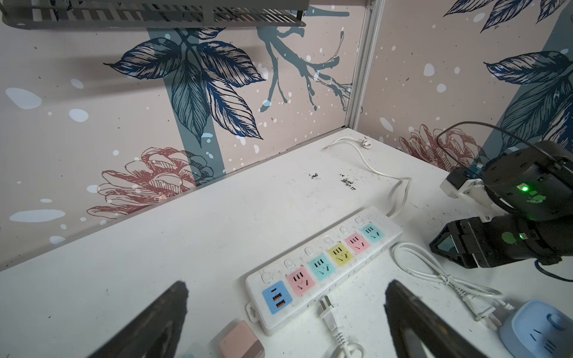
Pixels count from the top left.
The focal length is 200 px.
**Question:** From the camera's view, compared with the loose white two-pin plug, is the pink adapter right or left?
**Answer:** Left

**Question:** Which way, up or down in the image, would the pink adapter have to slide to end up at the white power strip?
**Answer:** Up

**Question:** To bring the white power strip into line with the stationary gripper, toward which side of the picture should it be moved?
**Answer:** Left

